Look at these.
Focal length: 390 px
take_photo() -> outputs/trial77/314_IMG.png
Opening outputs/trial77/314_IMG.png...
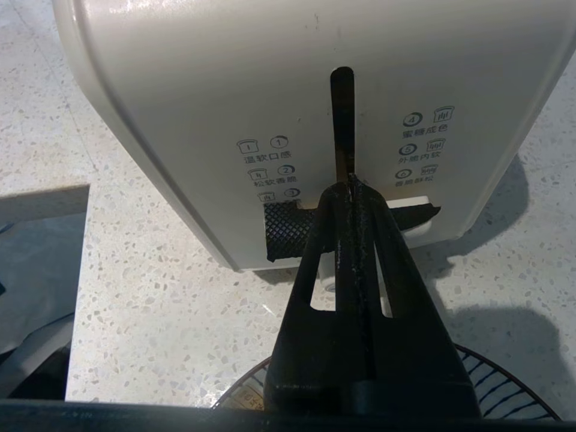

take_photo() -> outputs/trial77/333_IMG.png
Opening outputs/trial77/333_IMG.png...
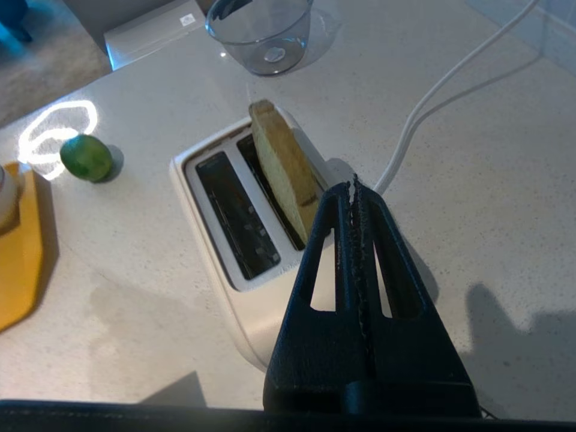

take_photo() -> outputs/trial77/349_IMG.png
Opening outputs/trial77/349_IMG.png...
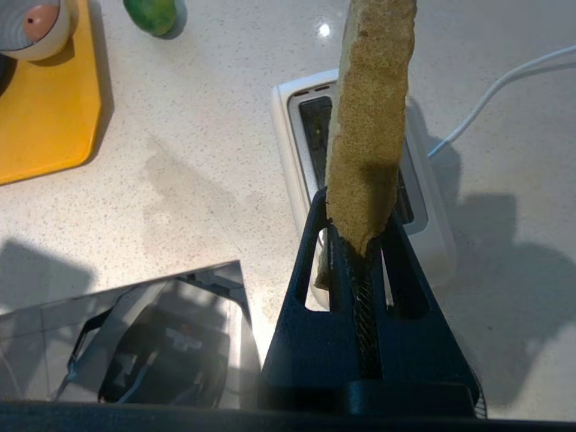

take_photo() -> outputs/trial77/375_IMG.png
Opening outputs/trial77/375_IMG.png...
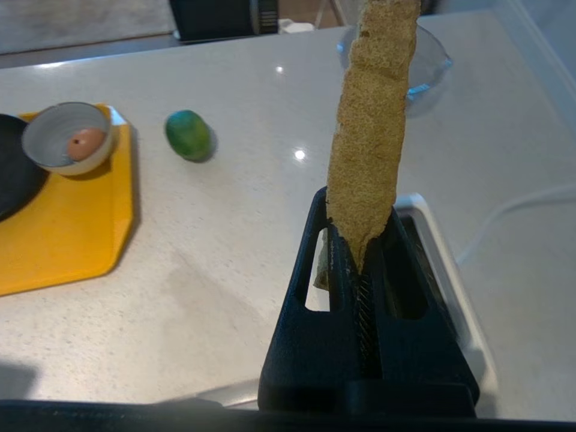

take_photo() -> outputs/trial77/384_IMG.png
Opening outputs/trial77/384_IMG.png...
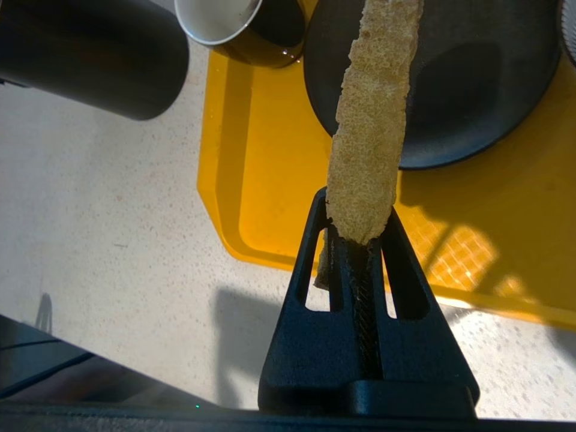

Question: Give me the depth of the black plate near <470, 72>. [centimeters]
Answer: 29.6 cm

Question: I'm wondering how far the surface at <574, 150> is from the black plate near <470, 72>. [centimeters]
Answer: 9.7 cm

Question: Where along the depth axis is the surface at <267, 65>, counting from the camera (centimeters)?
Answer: 36.0 cm

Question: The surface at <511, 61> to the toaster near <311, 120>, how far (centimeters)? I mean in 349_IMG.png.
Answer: 34.0 cm

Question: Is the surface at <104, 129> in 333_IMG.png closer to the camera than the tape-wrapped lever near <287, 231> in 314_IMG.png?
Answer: no

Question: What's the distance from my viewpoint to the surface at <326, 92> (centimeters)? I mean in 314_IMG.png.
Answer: 9.3 cm

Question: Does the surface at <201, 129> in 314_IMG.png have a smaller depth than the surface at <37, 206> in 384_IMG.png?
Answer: yes

